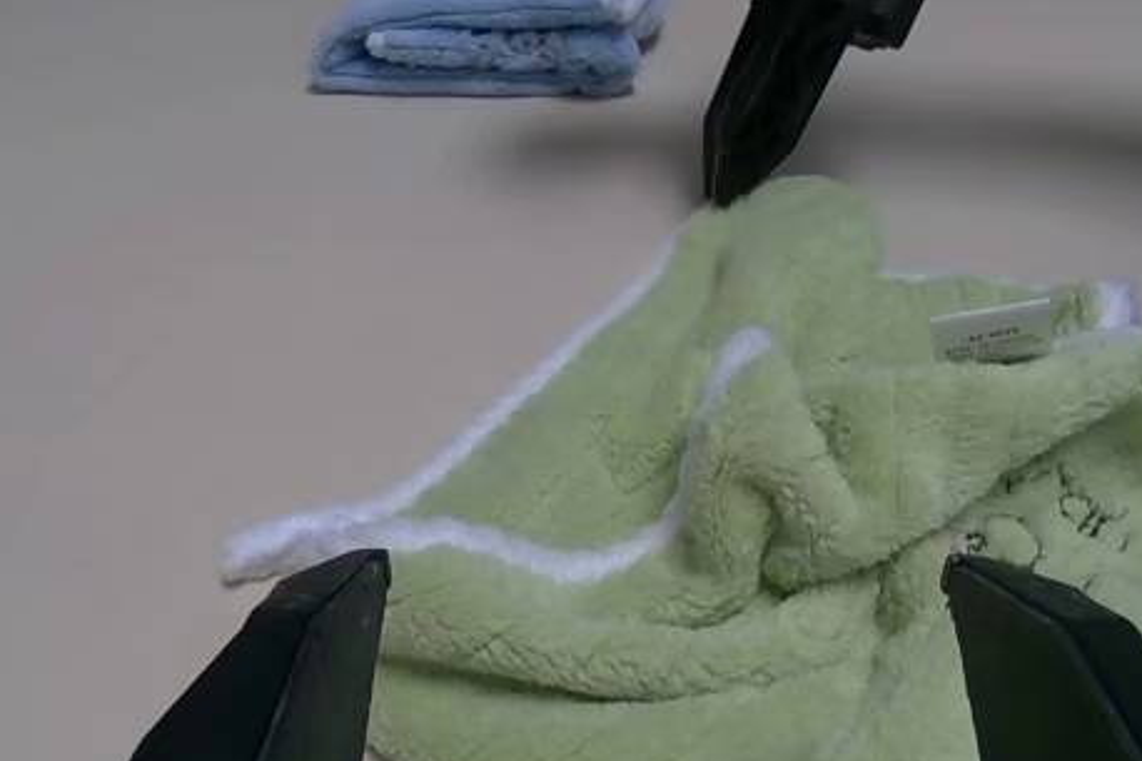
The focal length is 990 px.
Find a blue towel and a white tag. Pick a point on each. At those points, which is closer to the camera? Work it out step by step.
Blue towel: at (502, 11), depth: about 48.9 cm
White tag: at (1016, 330), depth: about 22.9 cm
Depths: 22.9 < 48.9
Closer to the camera: white tag
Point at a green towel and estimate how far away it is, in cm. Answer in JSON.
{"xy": [666, 672], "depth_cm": 21.5}
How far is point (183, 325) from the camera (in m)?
0.35
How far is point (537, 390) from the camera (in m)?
0.30
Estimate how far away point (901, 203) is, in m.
0.40
